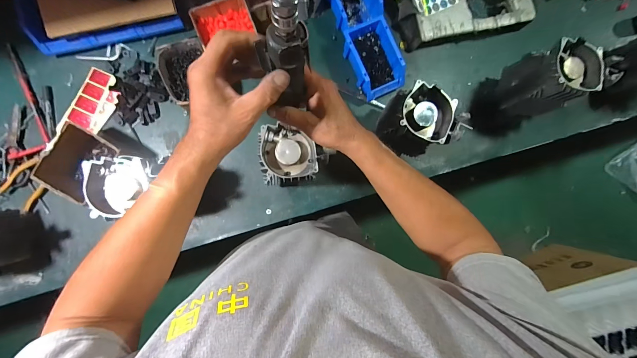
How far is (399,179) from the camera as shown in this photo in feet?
1.233

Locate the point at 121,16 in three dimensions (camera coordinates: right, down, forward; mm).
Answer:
(-468, -387, 659)

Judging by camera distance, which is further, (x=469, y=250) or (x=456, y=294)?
(x=469, y=250)

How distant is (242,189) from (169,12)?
18.12 inches

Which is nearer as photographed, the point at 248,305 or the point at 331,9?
the point at 248,305

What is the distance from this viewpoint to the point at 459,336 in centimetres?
21.0

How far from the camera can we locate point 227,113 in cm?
29.4

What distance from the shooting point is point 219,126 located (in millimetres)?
297

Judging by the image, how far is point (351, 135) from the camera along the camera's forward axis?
1.230ft

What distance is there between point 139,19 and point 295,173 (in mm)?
533

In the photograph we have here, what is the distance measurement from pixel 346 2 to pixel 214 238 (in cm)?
74.1

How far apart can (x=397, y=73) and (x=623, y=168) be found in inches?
71.28

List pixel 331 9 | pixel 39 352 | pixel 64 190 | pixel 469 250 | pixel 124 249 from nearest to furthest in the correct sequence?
pixel 39 352
pixel 124 249
pixel 469 250
pixel 64 190
pixel 331 9

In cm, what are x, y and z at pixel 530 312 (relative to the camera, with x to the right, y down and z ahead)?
(18.1, 11.4, 23.6)

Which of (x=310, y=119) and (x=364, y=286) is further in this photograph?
(x=310, y=119)

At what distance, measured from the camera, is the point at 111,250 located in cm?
29.5

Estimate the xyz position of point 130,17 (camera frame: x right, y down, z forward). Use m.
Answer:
(-0.447, -0.385, 0.659)

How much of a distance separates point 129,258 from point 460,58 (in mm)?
927

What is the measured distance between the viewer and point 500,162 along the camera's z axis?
1.518m

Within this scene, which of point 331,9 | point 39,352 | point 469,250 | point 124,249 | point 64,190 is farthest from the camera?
point 331,9

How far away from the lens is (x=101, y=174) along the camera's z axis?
0.537 metres

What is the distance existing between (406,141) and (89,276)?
0.570 metres

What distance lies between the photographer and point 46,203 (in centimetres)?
69.6
